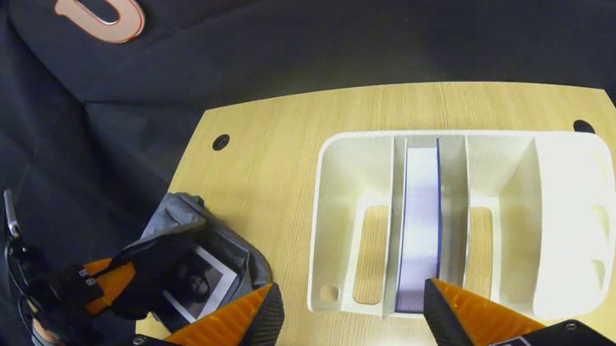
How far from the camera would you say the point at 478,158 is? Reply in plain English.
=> Along the camera's viewing axis, the point at 478,158 is 11.1 inches out.
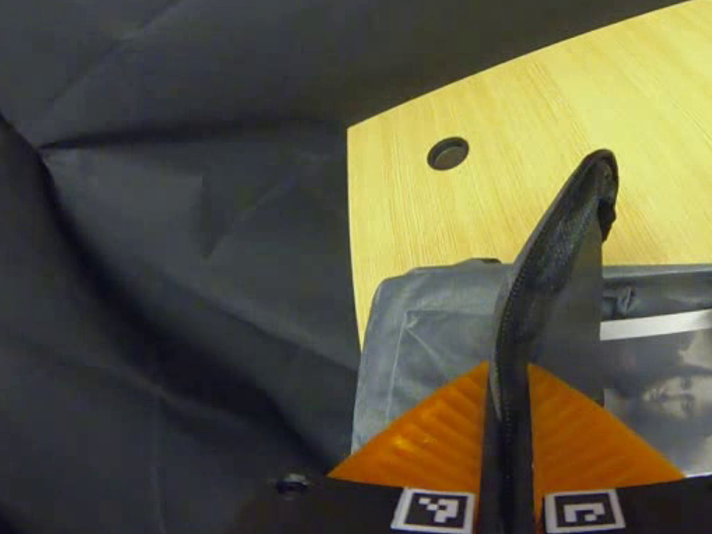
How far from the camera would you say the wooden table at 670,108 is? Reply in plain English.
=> Along the camera's viewing axis, the wooden table at 670,108 is 15.5 inches out.
